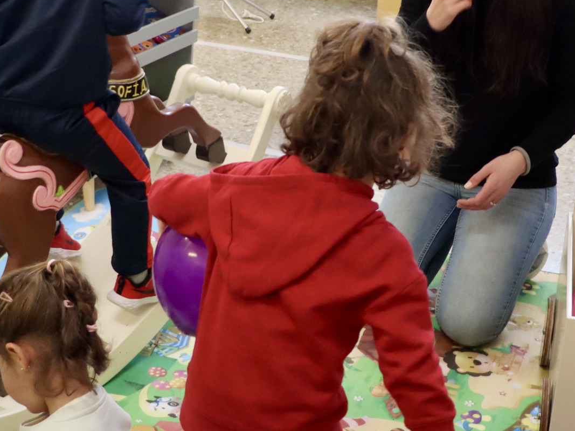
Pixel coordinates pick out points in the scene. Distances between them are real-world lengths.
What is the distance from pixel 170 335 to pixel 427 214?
0.74m

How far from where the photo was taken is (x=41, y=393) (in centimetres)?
142

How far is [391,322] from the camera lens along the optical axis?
134cm

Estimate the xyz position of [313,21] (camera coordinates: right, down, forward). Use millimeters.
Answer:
(142, -1046, 5293)

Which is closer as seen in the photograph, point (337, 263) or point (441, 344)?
point (337, 263)

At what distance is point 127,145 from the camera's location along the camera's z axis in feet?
7.55

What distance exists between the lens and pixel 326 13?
5459mm

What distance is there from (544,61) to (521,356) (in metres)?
0.76

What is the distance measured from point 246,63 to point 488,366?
2374 millimetres

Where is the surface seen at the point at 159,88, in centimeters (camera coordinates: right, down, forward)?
(-51, -51, 389)

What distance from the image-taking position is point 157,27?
346 centimetres

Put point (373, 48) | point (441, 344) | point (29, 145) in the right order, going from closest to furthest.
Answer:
point (373, 48), point (29, 145), point (441, 344)

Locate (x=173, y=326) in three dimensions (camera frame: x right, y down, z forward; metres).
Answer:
(-0.31, 0.30, 2.68)

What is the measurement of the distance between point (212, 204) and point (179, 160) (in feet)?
4.87

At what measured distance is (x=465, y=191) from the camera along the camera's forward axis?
2600 millimetres

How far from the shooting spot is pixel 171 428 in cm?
226

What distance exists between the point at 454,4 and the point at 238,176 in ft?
3.10

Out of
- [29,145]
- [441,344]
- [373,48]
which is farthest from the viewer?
[441,344]

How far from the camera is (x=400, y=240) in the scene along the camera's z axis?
1362 millimetres

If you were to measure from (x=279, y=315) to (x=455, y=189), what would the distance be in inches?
51.7

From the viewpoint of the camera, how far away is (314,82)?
133 centimetres

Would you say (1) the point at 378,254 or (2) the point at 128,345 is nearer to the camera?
(1) the point at 378,254
